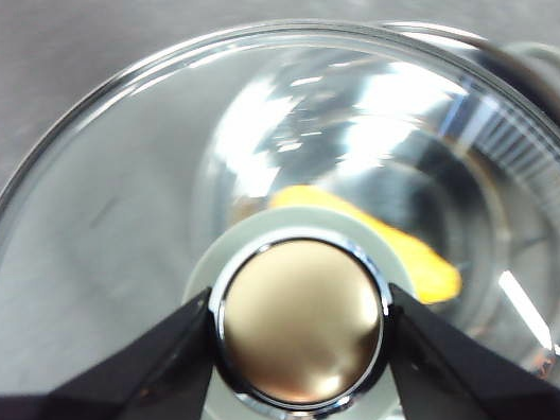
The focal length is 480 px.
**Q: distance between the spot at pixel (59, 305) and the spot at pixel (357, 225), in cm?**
About 32.0 centimetres

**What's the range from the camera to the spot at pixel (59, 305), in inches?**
About 14.9 inches

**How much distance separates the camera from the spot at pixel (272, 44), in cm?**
About 18.1 centimetres

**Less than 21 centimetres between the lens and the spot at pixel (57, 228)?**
No

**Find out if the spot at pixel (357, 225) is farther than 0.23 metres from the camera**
No

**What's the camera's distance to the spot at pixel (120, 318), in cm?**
About 38.4 centimetres

